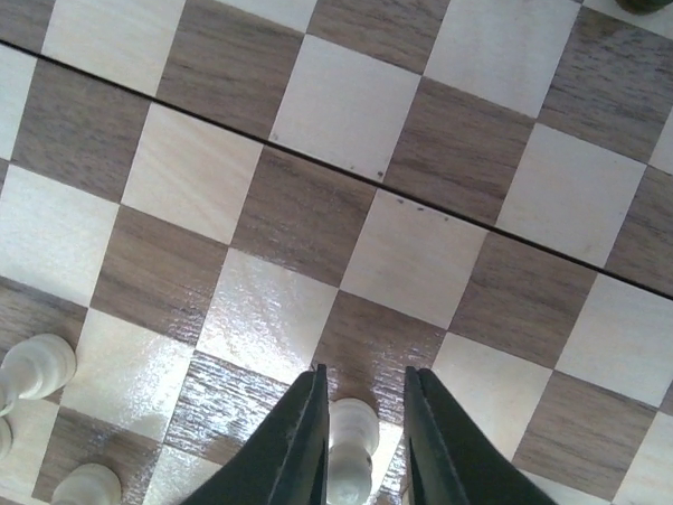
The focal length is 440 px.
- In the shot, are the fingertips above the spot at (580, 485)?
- Yes.
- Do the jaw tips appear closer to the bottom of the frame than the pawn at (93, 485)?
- No.
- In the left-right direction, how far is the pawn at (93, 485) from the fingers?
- That's 7.3 cm to the left.
